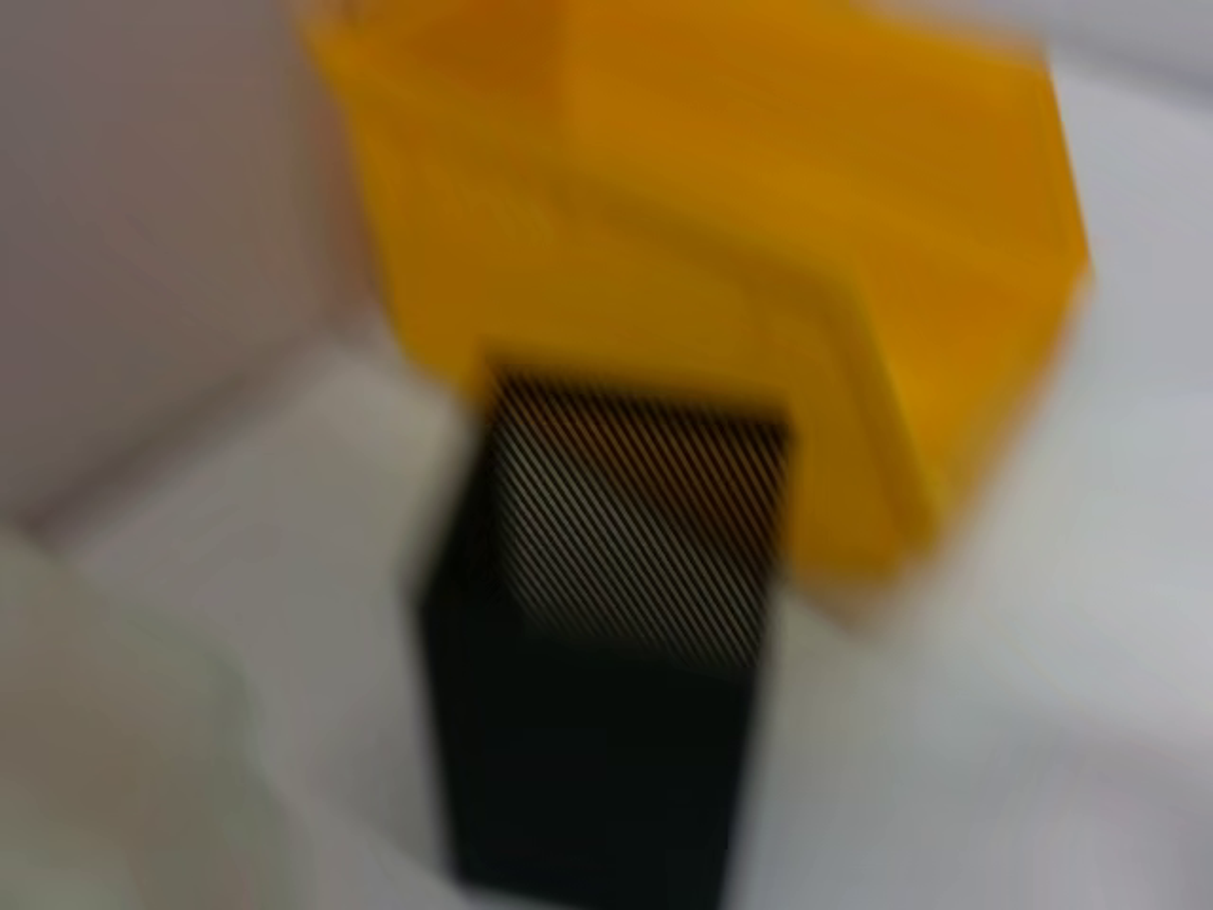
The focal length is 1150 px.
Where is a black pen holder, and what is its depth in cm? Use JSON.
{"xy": [607, 664], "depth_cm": 22.7}
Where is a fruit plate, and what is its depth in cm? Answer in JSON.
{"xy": [114, 759], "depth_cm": 29.2}
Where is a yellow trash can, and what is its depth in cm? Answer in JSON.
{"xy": [721, 247], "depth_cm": 30.7}
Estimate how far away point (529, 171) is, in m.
0.332
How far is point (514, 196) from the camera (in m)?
0.344
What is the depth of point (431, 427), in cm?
42.2
